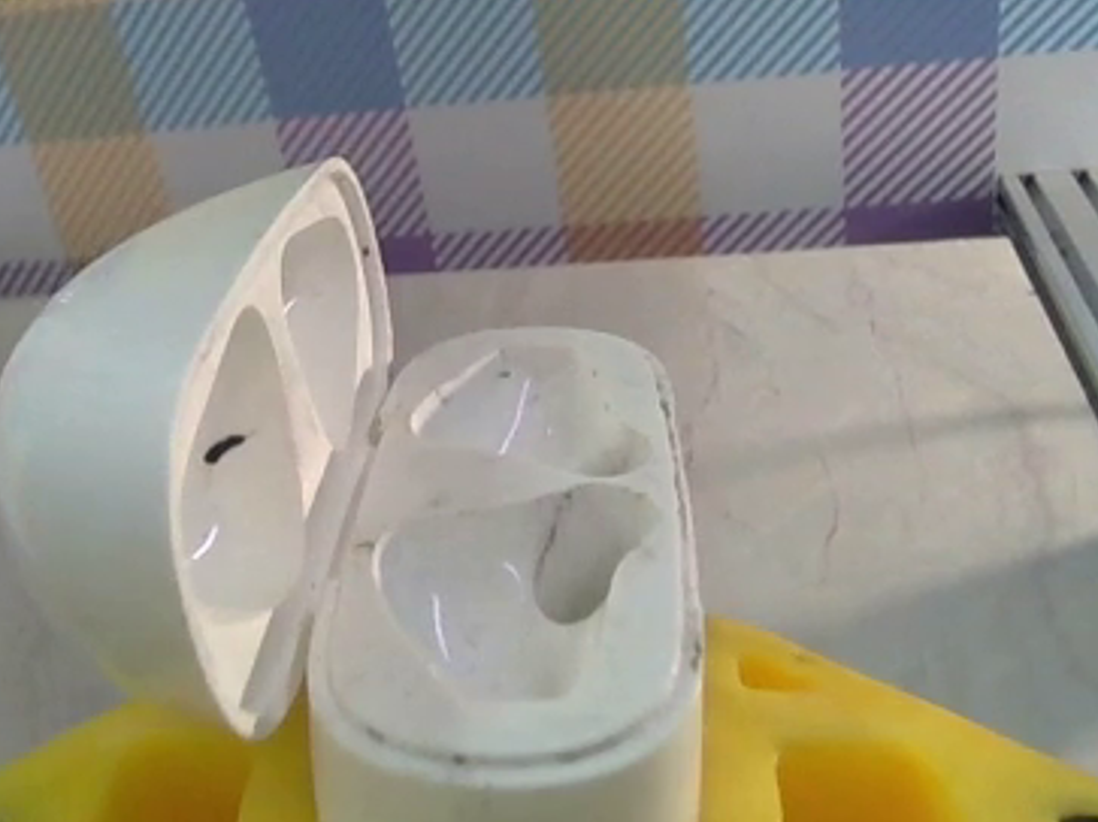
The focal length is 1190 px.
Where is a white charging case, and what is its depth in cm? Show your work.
Pixel: (449, 548)
Opposite edges: (113, 255), (693, 821)
Span in the image = sqrt((693 - 113)^2 + (821 - 255)^2) = 810 px
Actual span: about 4.2 cm
Distance from the camera = focal length * actual span / span in the image = 1190 * 4.2 / 810 = 6.2 cm
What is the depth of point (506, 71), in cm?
72.3
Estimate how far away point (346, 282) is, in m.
0.084
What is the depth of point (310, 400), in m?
0.074
